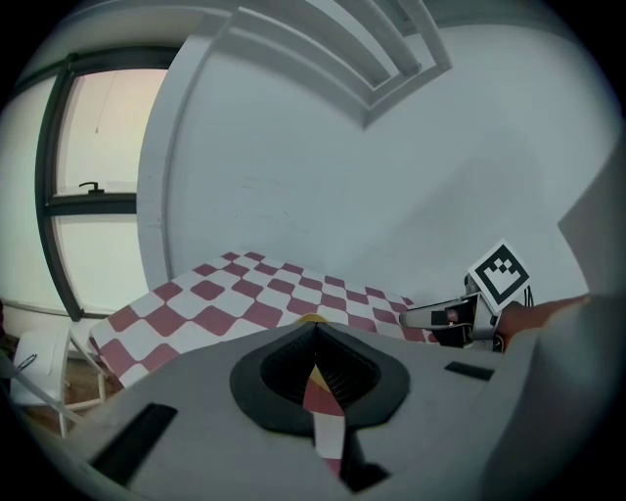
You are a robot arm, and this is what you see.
Is pixel (317, 239) less than 220 cm away from where the picture was taken? Format: JSON
Answer: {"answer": true}
Guess how far pixel (392, 346) is from the lens. Measure in centimetres. Format: JSON
Answer: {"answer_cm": 6.8}
Can you tell how far pixel (435, 175) is from the camera? Measure in centimetres. Format: JSON
Answer: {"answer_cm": 49.5}
How far does the camera sit from pixel (292, 201)? Measure in centimetres. Format: JSON
Answer: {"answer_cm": 72.0}
How big is the depth gap between pixel (179, 241) and pixel (183, 294)? Measure in centimetres. Format: JSON
Answer: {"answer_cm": 19.5}
